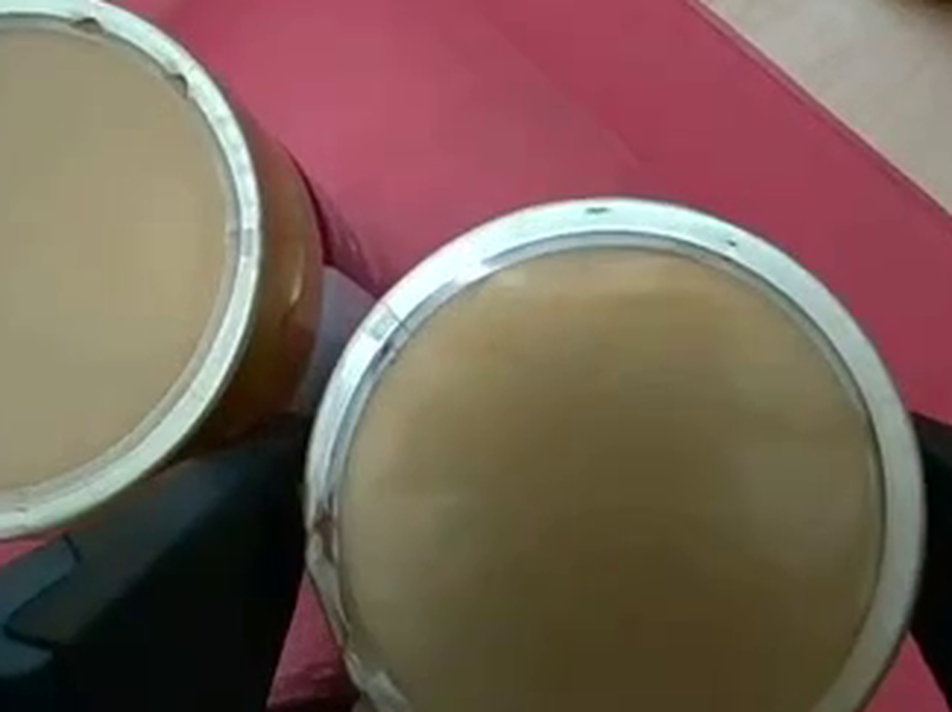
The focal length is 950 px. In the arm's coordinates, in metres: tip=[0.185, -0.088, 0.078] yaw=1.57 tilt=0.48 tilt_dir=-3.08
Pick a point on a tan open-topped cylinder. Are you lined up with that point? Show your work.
Tan open-topped cylinder: at (616, 461)
Where the gripper would land: (572, 456)
Offset right in the picture ≈ 0.003 m
Offset up in the picture ≈ 0.000 m
Picture right, in the arm's axes = (cos(yaw), sin(yaw)) = (cos(1.57), sin(1.57)) = (0.001, 1.000)
Picture up, in the arm's axes = (-sin(yaw), cos(yaw)) = (-1.000, 0.001)
Move = offset right × picture right + offset up × picture up = 0.003 × (0.001, 1.000) + 0.000 × (-1.000, 0.001) = (0.000, 0.003) m
New position = tip + move = (0.185, -0.088) + (0.000, 0.003) = (0.185, -0.085) m
Length of the move = √(0.000² + 0.003²) = 0.003 m
Lined up (within 0.02 m)? 0.003 < 0.02, so yes
